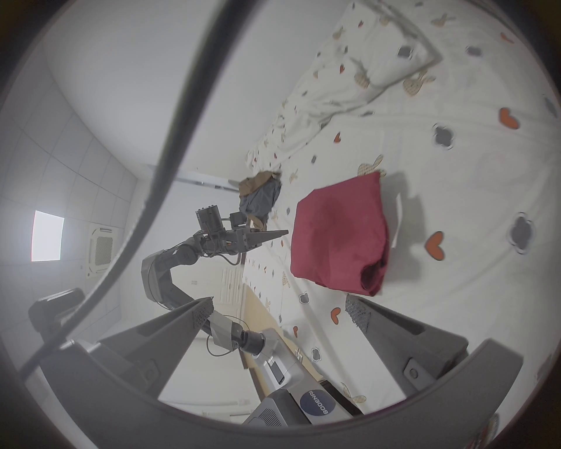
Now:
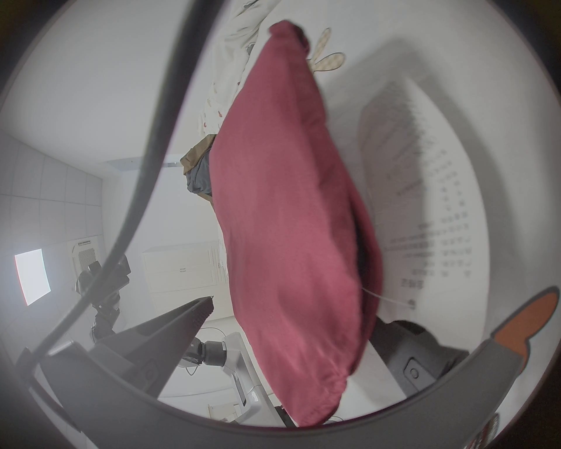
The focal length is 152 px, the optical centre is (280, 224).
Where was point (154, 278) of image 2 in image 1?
hidden
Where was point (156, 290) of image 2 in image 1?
hidden
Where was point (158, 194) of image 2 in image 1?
[186, 207]
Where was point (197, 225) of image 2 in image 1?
hidden
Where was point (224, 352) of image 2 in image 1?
[262, 340]
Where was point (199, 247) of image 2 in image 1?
[214, 265]
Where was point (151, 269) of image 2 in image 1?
hidden
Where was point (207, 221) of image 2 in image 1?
hidden
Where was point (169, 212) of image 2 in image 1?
[193, 227]
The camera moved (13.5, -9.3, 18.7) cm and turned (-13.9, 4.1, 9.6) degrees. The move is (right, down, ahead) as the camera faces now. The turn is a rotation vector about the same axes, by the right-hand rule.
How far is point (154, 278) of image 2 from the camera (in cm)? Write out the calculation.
Match in image 1: hidden, so can't triangulate
Depth ≈ 226.0 cm
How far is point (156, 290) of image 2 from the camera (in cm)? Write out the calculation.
Match in image 1: hidden, so can't triangulate
Depth ≈ 225.8 cm
